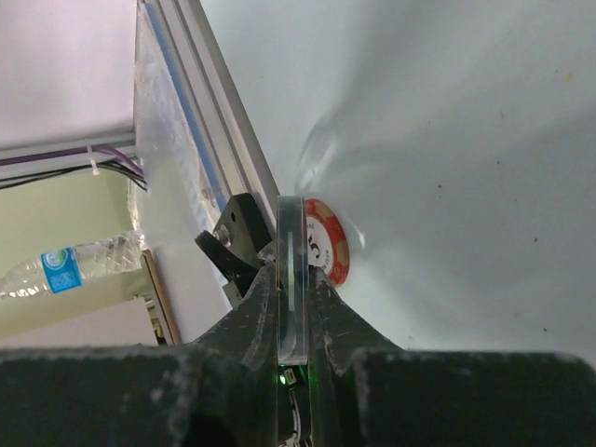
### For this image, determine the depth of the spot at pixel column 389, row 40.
11.1 cm

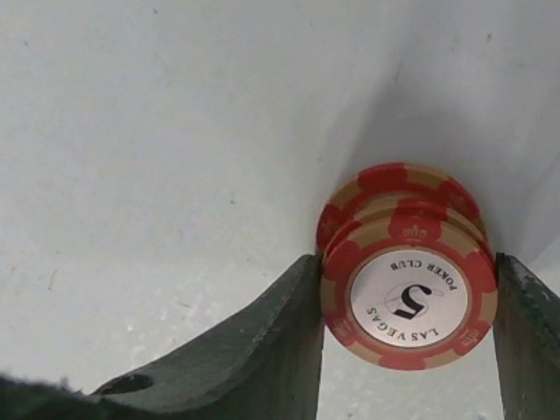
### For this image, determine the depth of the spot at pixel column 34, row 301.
17.9 cm

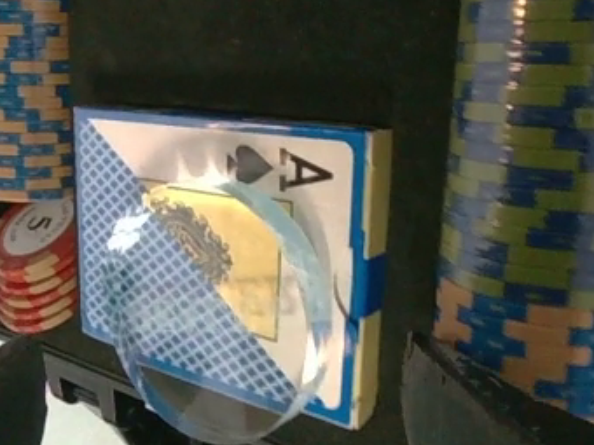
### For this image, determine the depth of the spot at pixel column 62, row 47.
20.8 cm

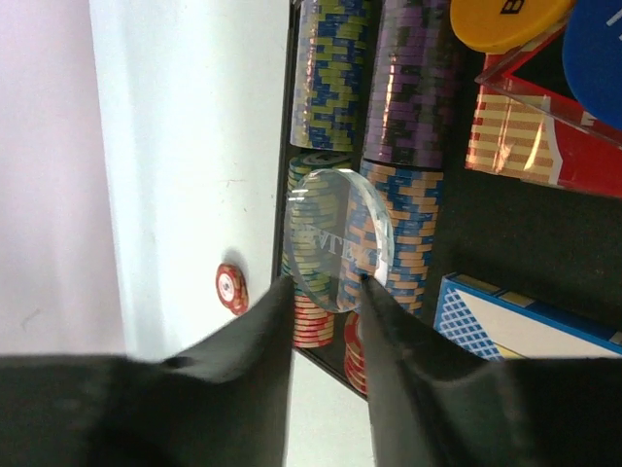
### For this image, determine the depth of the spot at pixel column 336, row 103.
19.3 cm

